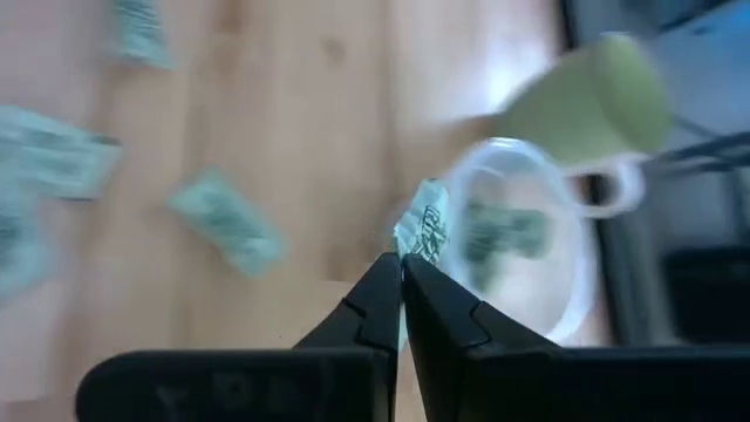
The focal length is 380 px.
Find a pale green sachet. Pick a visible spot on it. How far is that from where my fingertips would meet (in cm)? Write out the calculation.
Where the fingertips would meet: pixel (410, 273), depth ≈ 10.9 cm
Pale green sachet: pixel (217, 211), depth ≈ 19.0 cm
Ahead = object depth − fingertip depth = 19.0 − 10.9 = 8.1 cm
Right of the fingertips ≈ -8.8 cm
Down from the fingertips ≈ -1.7 cm
Distance = √(ahead² + right² + down²) = √(8.1² + (-8.8)² + (-1.7)²) = 12.1 cm
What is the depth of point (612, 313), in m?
0.352
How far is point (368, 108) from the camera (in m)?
0.261
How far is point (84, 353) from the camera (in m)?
0.158
